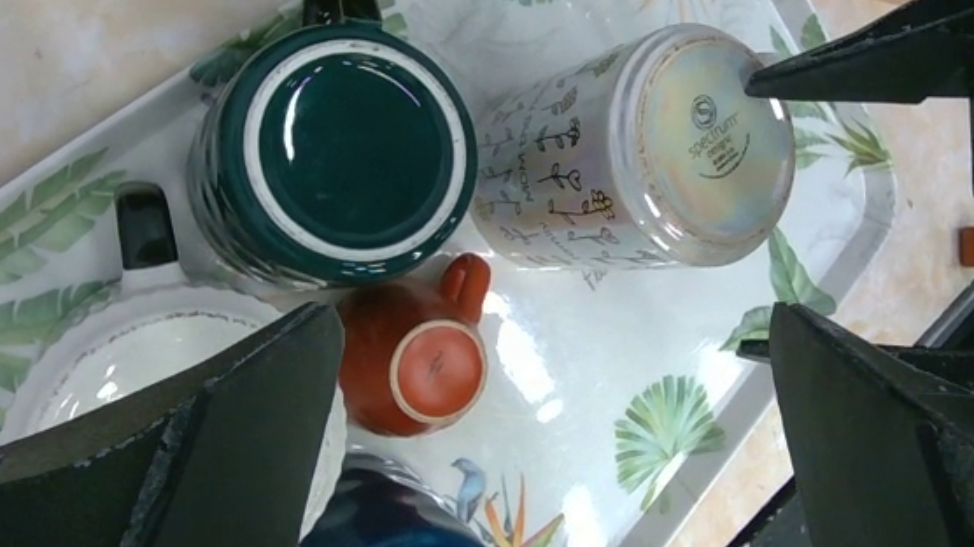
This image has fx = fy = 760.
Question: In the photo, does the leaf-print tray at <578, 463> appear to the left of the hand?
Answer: Nope.

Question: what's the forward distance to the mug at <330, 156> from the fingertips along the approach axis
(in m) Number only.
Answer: 0.08

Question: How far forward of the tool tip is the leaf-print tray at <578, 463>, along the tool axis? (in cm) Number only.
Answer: 7

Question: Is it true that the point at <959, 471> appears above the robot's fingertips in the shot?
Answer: Nope.

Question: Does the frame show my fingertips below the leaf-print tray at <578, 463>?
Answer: Nope.

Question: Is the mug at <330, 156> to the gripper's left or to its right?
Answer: left

